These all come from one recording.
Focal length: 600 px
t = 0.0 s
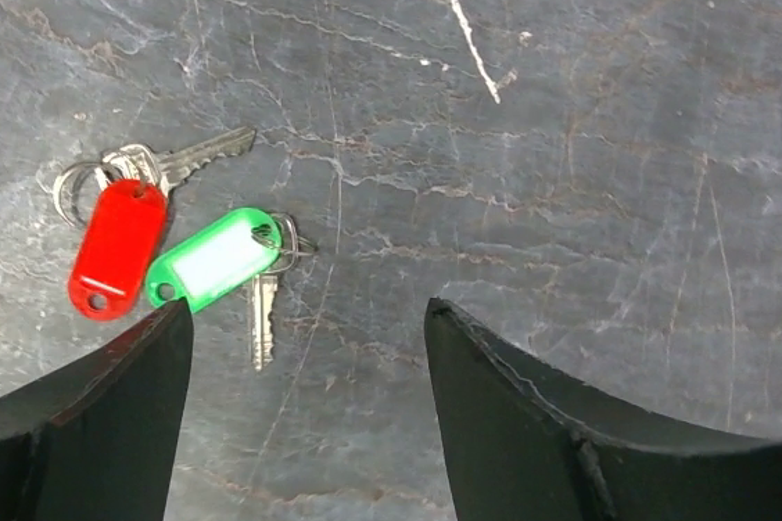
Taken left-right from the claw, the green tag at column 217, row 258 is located 3.0 centimeters left.
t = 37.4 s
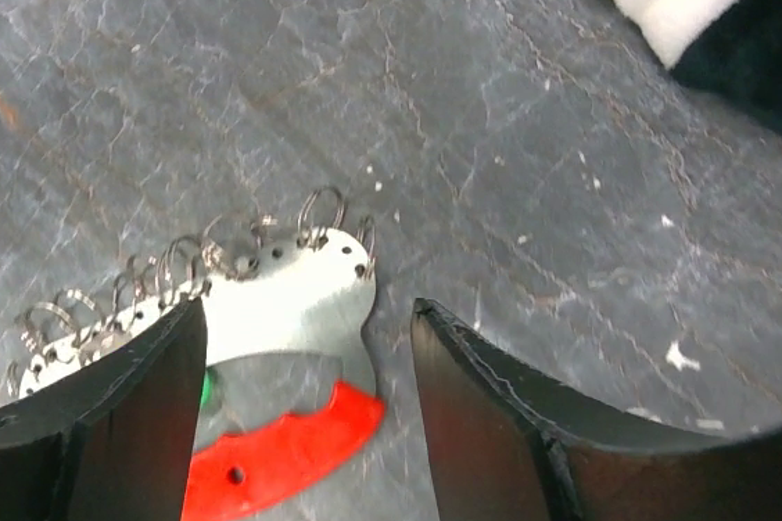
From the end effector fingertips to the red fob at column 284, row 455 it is 8.9 centimeters.
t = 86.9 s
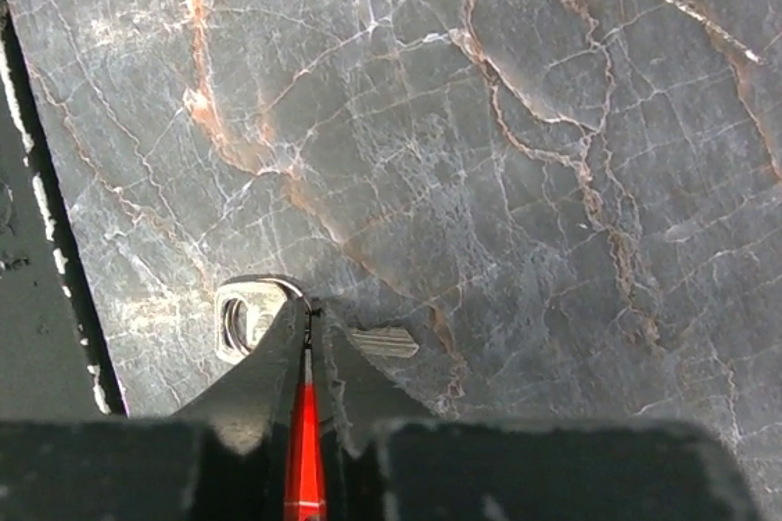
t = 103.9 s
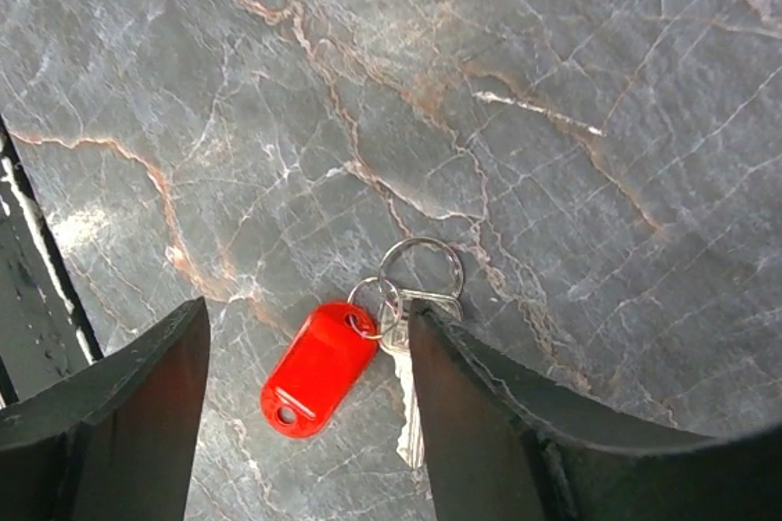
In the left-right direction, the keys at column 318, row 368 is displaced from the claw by 0.3 centimeters right.
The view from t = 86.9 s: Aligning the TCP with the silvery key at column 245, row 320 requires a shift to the left.
